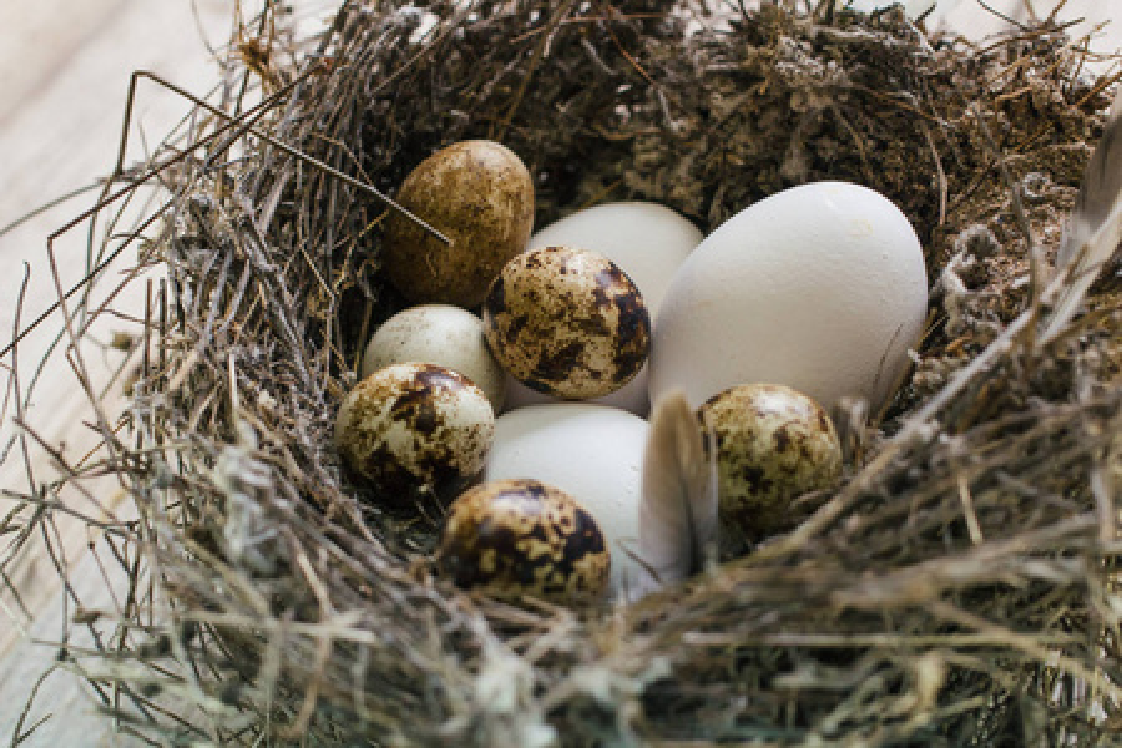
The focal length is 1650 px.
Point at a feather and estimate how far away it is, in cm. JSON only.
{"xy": [676, 497], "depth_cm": 26.6}
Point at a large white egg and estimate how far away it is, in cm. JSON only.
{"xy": [796, 300], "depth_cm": 30.6}
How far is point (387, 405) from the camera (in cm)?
29.9
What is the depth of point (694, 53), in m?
0.362
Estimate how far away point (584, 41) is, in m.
0.368
